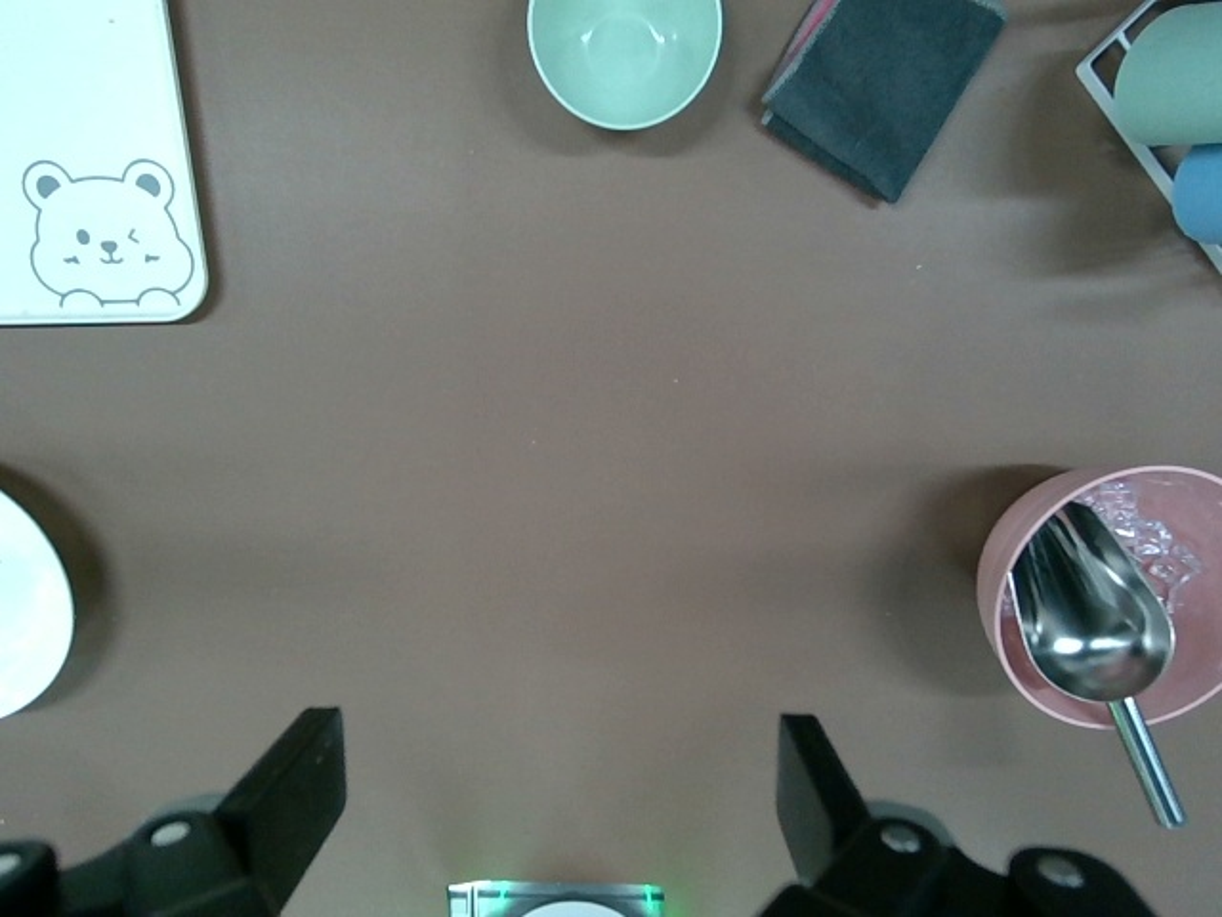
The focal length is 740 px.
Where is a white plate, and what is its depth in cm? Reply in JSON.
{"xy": [35, 597], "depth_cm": 57.6}
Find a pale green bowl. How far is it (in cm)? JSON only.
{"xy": [625, 65], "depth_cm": 49.5}
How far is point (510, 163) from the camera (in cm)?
51.9
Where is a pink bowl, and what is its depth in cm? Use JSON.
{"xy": [1180, 497], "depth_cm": 53.4}
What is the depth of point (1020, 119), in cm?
51.4
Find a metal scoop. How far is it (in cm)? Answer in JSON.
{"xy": [1096, 625], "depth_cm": 52.8}
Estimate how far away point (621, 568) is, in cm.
59.1
